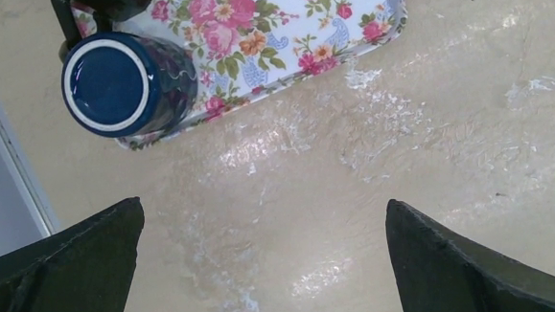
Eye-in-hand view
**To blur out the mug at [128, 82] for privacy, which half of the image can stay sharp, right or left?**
right

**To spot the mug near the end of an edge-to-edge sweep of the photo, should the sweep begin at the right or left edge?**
right

